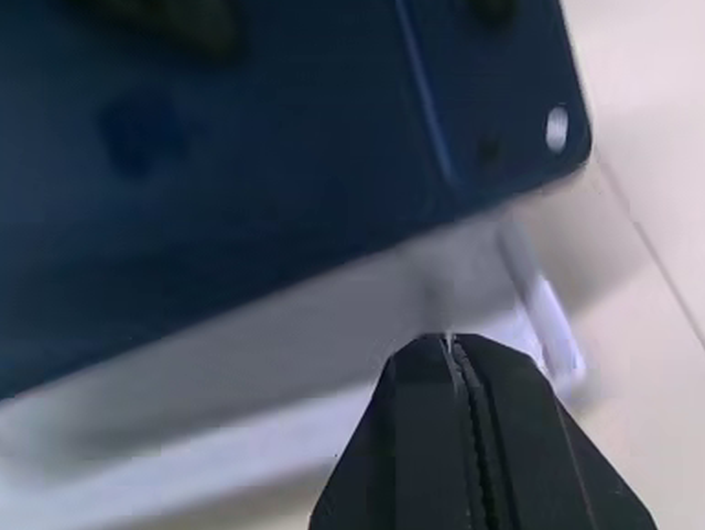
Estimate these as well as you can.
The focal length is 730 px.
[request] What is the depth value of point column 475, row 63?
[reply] 6 in
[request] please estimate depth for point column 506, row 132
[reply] 7 in
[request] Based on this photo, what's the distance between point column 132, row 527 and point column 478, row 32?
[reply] 5 in
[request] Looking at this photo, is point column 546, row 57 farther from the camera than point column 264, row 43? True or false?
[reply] true
